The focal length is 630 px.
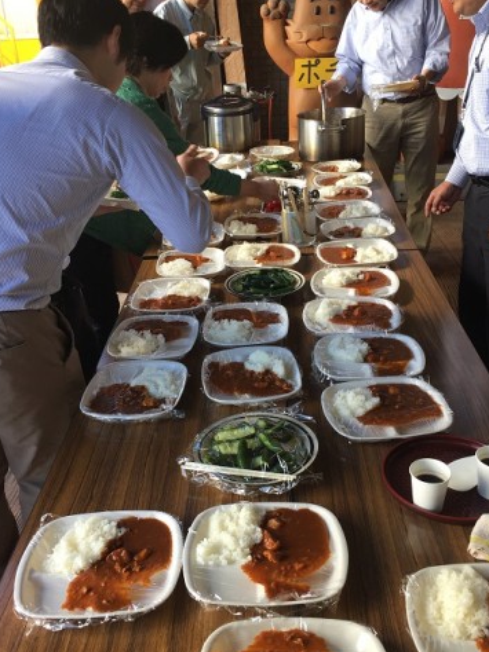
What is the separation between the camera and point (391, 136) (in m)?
4.63

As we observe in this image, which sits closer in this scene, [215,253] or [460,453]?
[460,453]

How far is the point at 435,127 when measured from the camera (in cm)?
463

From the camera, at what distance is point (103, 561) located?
4.03ft

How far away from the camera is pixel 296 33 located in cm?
602

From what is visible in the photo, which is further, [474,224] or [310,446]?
[474,224]

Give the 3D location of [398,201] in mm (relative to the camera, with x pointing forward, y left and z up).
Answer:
(6081, -1476, 1191)

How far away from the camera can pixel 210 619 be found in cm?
113

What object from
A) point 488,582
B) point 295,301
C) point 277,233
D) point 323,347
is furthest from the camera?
point 277,233

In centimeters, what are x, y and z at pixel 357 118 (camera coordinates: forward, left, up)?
(389, -69, 126)

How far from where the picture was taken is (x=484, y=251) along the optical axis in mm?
2614

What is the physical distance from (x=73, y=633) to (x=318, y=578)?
1.51ft

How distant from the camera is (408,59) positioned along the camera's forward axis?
4394 mm

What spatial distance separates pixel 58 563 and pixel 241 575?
0.36m

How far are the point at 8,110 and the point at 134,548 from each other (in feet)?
3.68

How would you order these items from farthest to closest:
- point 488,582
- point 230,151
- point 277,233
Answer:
point 230,151
point 277,233
point 488,582

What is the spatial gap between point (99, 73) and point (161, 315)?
0.80m

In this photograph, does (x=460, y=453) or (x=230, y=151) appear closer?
(x=460, y=453)

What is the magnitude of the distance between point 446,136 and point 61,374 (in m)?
6.09

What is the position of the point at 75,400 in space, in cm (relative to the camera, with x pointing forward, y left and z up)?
(199, 54, -24)

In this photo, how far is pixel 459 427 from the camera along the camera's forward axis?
1.62 metres

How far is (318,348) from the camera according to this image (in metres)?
1.94

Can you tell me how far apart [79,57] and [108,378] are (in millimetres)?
920
